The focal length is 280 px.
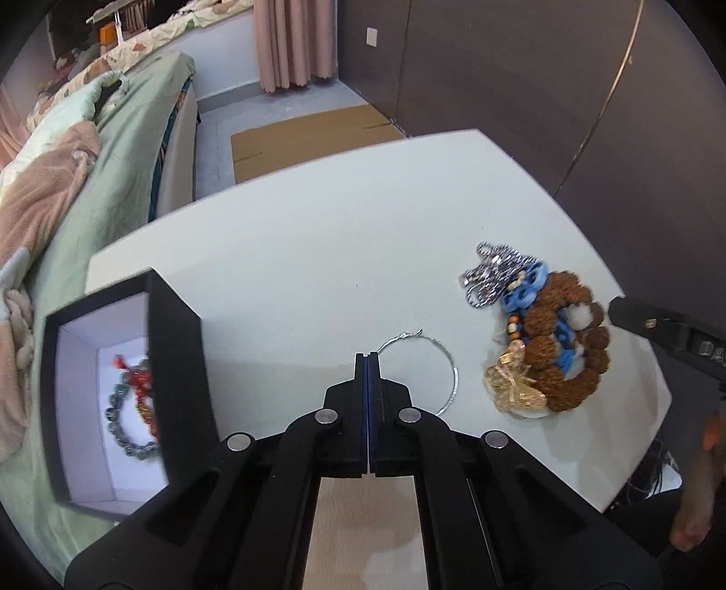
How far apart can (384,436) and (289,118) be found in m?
1.376

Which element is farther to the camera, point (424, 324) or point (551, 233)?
point (551, 233)

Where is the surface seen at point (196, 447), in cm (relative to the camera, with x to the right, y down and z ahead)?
(-7.6, 7.1, 9.6)

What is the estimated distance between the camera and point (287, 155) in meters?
0.941

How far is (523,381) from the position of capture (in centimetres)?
13.2

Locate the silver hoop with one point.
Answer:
(447,370)

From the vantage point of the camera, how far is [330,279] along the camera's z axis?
0.175m

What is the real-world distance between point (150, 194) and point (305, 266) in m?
0.435

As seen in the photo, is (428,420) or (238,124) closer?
(428,420)

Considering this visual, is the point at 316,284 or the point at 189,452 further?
the point at 316,284

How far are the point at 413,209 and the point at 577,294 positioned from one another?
13.7cm

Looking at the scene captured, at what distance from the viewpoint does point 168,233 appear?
18.9 cm

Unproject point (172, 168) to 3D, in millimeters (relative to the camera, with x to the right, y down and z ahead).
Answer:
(-483, -309, 533)

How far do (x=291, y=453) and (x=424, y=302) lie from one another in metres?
0.127

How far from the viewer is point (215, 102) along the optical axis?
1.162 m

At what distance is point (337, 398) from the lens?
0.093 m

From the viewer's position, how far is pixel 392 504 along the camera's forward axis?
0.374ft

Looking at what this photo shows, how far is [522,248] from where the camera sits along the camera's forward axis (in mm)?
193
